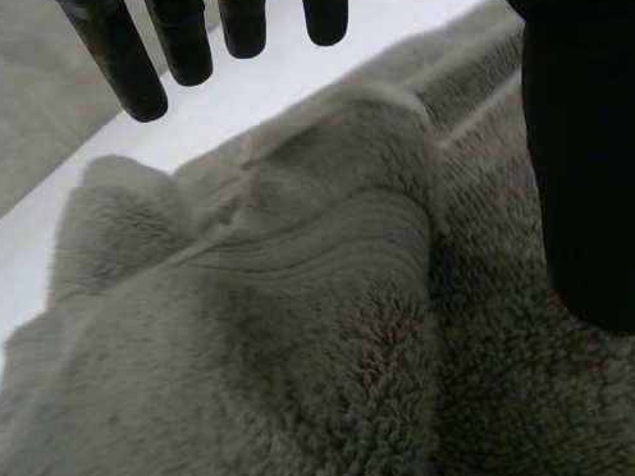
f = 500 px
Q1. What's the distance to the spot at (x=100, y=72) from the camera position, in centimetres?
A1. 59.4 centimetres

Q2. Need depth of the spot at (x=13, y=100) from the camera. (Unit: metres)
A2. 0.548 metres

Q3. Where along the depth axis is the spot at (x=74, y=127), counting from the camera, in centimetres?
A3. 59.0 centimetres

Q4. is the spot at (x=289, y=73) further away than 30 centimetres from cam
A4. yes

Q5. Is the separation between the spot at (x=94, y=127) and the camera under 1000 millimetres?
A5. yes

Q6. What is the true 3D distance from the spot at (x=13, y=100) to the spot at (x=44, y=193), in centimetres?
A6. 10.6 centimetres

